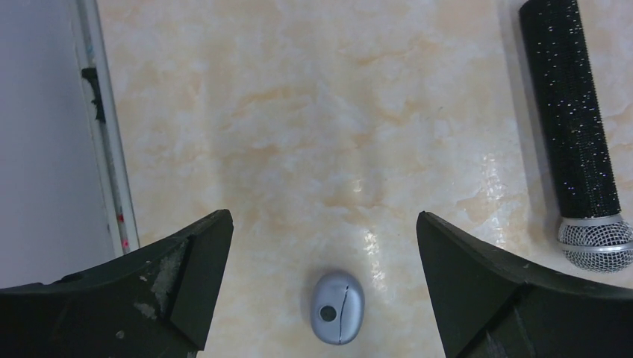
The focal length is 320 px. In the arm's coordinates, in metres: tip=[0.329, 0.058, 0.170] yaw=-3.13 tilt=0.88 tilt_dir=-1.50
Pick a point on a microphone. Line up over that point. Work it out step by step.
Microphone: pixel (594, 233)
Going straight down, the gripper lands at: (332, 201)
Gap right in the picture ≈ 0.206 m
Gap up in the picture ≈ -0.020 m
Picture right, in the arm's axes = (cos(yaw), sin(yaw)) = (cos(-3.13), sin(-3.13)) = (-1.000, -0.012)
Picture up, in the arm's axes = (-sin(yaw), cos(yaw)) = (0.012, -1.000)
Move = gap right × picture right + gap up × picture up = 0.206 × (-1.000, -0.012) + (-0.020) × (0.012, -1.000) = (-0.206, 0.018) m
New position = tip + move = (0.329, 0.058) + (-0.206, 0.018) = (0.123, 0.076) m
Length of the move = √((-0.206)² + 0.018²) = 0.207 m
Lined up before moving (within 0.02 m)? 0.207 ≥ 0.02, so no
